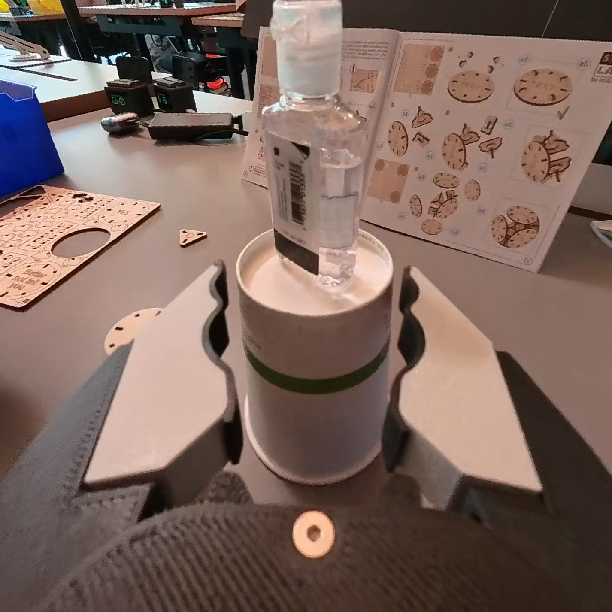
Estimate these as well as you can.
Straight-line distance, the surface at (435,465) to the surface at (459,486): 0.5 cm.
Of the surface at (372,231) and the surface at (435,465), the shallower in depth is the surface at (435,465).
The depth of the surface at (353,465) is 17.6 cm.
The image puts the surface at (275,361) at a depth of 13.3 cm.
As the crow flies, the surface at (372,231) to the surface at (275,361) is 25.7 cm.
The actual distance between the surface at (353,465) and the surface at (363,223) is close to 25.8 cm.
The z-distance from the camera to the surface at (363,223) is 36.7 cm.
